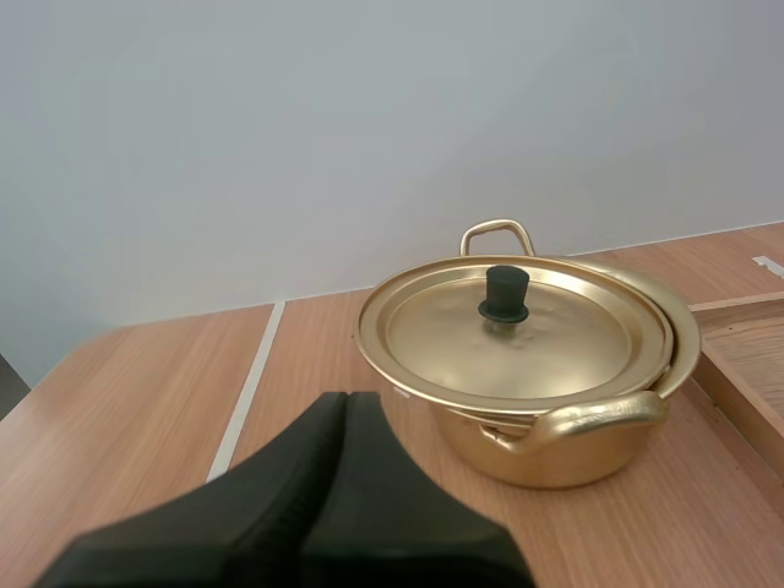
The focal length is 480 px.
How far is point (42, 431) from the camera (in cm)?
37.0
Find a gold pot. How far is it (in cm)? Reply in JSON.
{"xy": [539, 380], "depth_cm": 22.6}
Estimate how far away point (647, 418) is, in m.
0.20
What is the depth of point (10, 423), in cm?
38.8
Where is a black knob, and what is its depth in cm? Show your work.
Position in the image: (504, 297)
Opposite edges: (503, 265), (503, 325)
Apparent span = 325 - 265 = 60 px
Real span ≈ 3.4 cm
Depth = focal length * real span / apparent span = 480 * 3.4 / 60 = 27.2 cm
